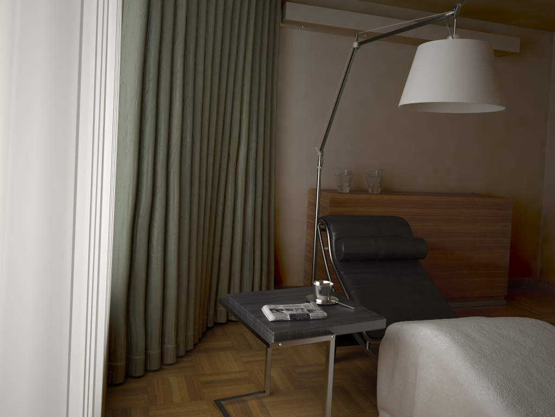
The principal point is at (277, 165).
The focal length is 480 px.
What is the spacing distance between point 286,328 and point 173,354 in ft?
3.45

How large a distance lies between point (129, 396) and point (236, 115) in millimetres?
1731

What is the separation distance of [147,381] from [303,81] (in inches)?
96.4

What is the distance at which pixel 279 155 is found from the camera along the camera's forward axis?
3.83 meters

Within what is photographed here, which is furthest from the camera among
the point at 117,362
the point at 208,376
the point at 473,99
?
the point at 208,376

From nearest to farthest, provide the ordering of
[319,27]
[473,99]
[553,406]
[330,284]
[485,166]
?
[553,406] → [473,99] → [330,284] → [319,27] → [485,166]

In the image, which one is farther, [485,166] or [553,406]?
[485,166]

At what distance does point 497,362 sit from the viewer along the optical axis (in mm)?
1715

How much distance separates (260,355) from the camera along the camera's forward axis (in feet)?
9.06

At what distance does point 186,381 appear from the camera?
2411 mm

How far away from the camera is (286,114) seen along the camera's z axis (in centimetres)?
384

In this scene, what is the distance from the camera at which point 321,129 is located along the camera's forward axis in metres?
3.93

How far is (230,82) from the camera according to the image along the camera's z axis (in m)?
3.06

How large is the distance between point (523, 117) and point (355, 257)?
280cm

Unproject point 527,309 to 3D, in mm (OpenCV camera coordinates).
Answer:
(2052, 1183, 3927)

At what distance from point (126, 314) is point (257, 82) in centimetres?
174

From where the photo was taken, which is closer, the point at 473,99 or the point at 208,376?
the point at 473,99

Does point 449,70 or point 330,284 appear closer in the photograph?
point 449,70

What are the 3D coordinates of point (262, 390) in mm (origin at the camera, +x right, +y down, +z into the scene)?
(-76, 1108, 2363)

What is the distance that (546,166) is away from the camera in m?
4.65

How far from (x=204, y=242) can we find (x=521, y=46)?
11.7 feet

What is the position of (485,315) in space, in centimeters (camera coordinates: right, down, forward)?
(161, 116, 371)

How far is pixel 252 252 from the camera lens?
132 inches
